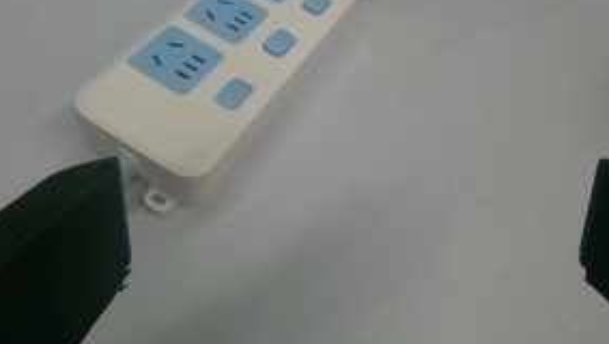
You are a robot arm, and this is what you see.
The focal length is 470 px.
- depth to the power strip @ (216, 72): 223 mm
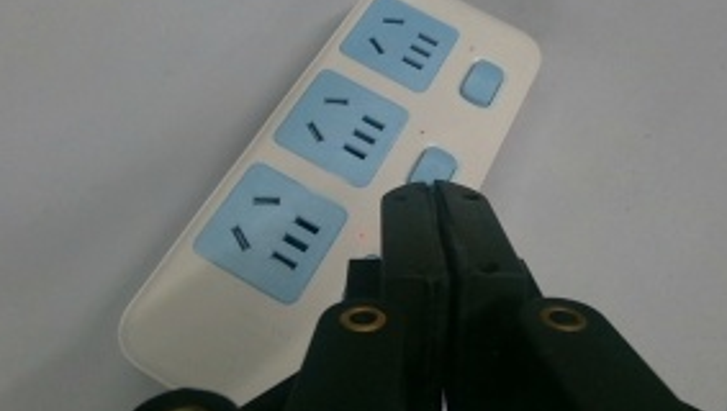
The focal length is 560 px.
- depth to the power strip @ (345, 175): 173 mm
